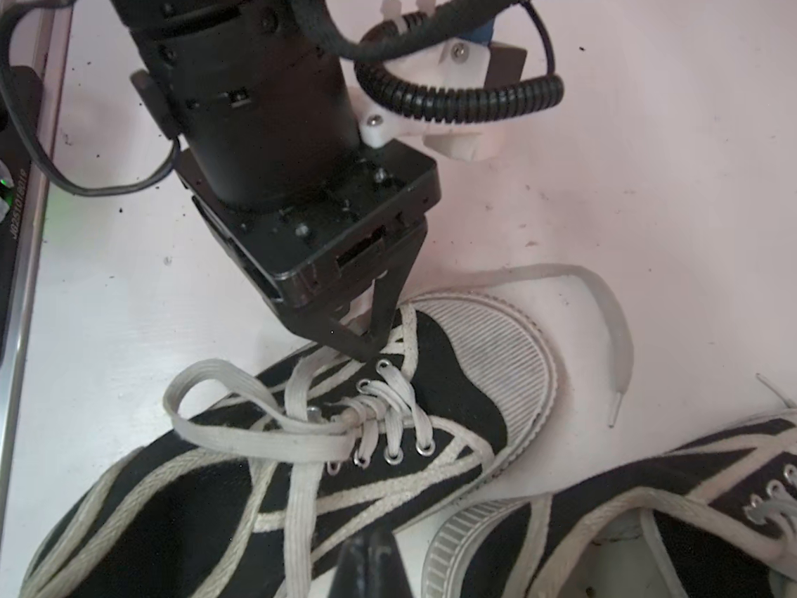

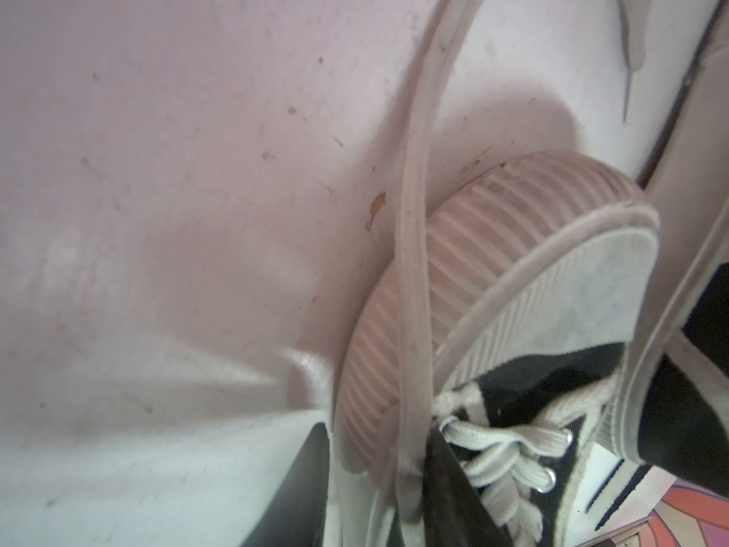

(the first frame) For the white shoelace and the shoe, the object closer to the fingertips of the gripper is the white shoelace.
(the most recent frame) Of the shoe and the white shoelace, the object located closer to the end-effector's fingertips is the white shoelace.
